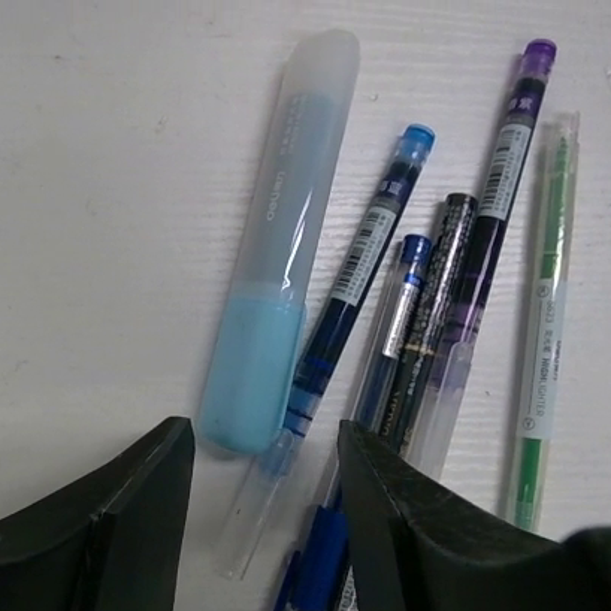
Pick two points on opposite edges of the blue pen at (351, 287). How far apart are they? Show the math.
Physical size ≈ 14.3 cm
Opposite edges: (222, 573), (423, 128)
Size in the image = √((423 − 222)² + (573 − 128)²) = 488 px
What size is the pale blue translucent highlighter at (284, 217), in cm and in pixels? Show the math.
Physical size ≈ 12.8 cm
Opposite edges: (233, 452), (326, 32)
Size in the image = √((326 − 233)² + (452 − 32)²) = 430 px
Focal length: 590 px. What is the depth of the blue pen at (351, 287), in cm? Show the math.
Depth = focal length × physical size ÷ size in the image = 590 × 14.3 ÷ 488 = 17.3 cm
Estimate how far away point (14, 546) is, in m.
0.071
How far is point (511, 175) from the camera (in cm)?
17.3
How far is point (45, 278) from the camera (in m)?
0.165
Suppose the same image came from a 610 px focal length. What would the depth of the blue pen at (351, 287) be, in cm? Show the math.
Depth = focal length × physical size ÷ size in the image = 610 × 14.3 ÷ 488 = 17.9 cm
